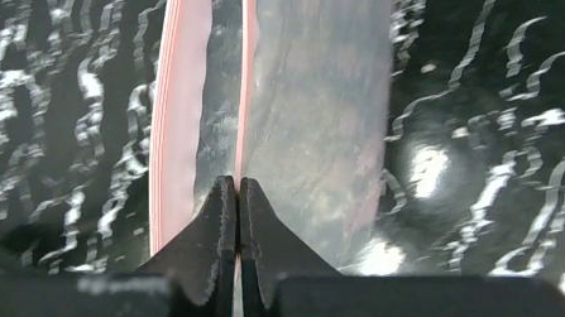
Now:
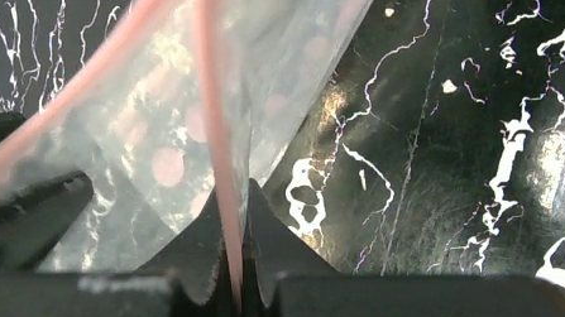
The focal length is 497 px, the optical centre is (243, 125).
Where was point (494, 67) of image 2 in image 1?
[493, 127]
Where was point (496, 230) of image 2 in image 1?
[473, 239]
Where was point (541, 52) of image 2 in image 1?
[525, 124]
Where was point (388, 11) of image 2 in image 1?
[426, 68]
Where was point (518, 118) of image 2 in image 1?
[501, 165]
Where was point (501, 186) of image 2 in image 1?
[483, 209]
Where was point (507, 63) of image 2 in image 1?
[500, 127]
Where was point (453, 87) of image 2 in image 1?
[462, 135]
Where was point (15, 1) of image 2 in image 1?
out of view
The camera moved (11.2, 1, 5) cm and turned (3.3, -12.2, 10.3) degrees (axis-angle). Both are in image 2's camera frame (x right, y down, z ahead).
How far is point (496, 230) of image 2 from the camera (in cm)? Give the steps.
Same point in image 1: (473, 239)
Lens distortion: small
Without the rotation = (473, 239) rotated by (-3.3, 12.2, -10.3) degrees = (646, 228)
Parallax in x = 646 - 496 = 150 px
Pixels from centre = 646 - 243 = 403 px
Depth = (focal length · move right - pixels from centre · move ahead) / parallax = (497 · 11.2 - 403 · 5) / 150 = (5566.4 - 2015) / 150 = 3551.4 / 150 = 23.7 cm
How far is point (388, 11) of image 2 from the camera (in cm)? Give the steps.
Same point in image 1: (426, 68)
Lens distortion: small
Without the rotation = (426, 68) rotated by (-3.3, 12.2, -10.3) degrees = (543, 47)
Parallax in x = 543 - 388 = 155 px
Pixels from centre = 543 - 243 = 300 px
Depth = (focal length · move right - pixels from centre · move ahead) / parallax = (497 · 11.2 - 300 · 5) / 155 = (5566.4 - 1500) / 155 = 4066.4 / 155 = 26.2 cm
